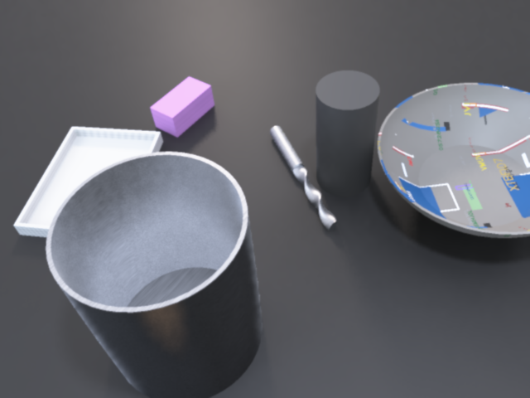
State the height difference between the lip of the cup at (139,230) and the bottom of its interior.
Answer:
101 millimetres
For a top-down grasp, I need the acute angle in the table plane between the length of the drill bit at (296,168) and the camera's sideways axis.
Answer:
69°
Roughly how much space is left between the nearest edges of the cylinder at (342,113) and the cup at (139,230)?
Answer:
93 millimetres
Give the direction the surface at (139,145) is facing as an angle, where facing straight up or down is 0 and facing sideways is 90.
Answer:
0°
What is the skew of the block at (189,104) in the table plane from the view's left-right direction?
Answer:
54°
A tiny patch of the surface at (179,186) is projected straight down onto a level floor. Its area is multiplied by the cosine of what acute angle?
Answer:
90°
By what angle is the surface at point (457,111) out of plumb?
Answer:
44°
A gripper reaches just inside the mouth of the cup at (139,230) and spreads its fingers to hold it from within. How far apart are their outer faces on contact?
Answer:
88 millimetres
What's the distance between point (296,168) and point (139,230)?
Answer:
134 millimetres
